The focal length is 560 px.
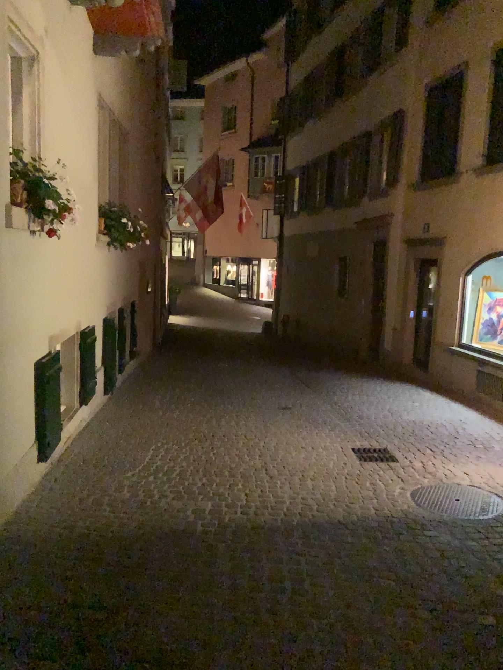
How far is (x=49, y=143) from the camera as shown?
430 centimetres

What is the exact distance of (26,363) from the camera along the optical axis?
402 cm

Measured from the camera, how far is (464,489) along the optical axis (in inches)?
183

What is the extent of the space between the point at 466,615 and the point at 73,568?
6.92ft

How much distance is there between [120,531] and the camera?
3.60m

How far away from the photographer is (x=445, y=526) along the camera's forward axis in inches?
155

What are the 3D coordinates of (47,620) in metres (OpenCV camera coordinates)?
(-0.96, 1.39, 2.64)

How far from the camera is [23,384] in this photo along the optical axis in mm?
3971

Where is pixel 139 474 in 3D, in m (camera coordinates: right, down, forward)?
(-0.93, 1.22, 4.65)

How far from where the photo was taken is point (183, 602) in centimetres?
284

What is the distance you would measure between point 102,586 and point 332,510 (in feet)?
5.98

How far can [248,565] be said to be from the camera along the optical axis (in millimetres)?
3248

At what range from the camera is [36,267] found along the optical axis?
4070 mm

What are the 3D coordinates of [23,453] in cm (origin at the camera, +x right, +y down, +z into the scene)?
(-160, 88, 393)

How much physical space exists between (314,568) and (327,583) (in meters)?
0.18

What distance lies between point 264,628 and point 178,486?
75.1 inches
